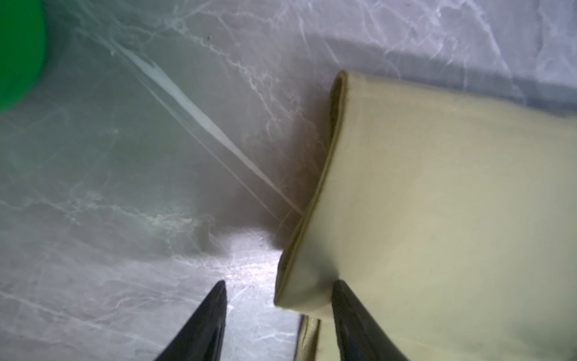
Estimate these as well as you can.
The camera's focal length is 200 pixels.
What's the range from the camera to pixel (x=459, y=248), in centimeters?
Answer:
10.7 cm
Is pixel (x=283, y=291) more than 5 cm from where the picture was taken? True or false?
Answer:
true
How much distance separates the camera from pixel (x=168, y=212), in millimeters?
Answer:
100 mm
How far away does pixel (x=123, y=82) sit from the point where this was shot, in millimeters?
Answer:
85 mm
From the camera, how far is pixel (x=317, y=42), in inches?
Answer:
3.7 in
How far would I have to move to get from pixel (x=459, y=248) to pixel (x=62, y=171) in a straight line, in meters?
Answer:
0.194 m
